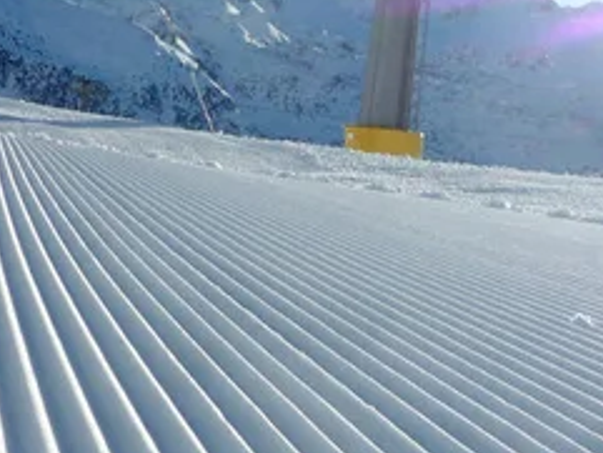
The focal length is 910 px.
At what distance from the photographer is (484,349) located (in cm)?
520

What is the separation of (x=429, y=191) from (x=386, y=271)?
31.5ft

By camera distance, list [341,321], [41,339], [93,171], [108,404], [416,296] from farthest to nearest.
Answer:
[93,171] → [416,296] → [341,321] → [41,339] → [108,404]

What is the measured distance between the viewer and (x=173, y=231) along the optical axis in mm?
7545

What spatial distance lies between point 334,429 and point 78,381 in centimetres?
101

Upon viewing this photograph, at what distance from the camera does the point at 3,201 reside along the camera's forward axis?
777 centimetres

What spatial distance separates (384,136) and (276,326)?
19.5 meters

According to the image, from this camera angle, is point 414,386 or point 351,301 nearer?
point 414,386

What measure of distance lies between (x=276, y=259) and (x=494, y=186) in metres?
12.7

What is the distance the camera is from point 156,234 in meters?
7.26

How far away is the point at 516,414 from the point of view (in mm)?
4167

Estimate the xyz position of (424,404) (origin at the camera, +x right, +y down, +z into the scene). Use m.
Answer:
(0.52, 0.77, 4.06)

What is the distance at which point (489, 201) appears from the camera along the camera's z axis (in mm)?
16105

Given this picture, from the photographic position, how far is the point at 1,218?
6.80m

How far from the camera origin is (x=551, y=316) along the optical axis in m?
6.47

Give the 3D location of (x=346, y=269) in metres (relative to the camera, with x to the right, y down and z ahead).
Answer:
(0.33, 0.32, 7.01)

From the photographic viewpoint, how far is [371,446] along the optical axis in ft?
11.3

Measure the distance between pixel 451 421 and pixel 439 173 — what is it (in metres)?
16.5

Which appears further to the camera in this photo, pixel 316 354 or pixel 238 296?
pixel 238 296

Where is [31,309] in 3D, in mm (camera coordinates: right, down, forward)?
(-1332, 408, 4389)

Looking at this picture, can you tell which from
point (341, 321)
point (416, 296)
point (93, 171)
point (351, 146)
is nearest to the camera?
point (341, 321)

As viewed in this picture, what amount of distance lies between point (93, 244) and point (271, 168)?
1205 cm
